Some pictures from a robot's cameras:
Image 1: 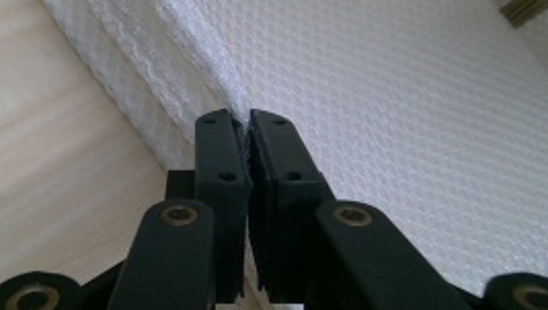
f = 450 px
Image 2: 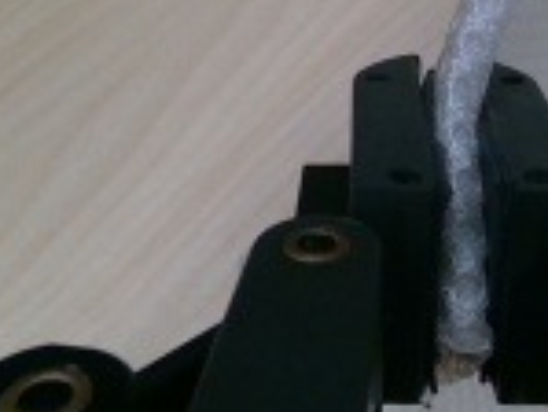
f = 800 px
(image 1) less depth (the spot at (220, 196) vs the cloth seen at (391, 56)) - the spot at (220, 196)
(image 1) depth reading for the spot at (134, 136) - 12.5cm
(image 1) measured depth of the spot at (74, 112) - 12.3cm
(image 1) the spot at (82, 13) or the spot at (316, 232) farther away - the spot at (82, 13)
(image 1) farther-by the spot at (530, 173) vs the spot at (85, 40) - 7.9cm
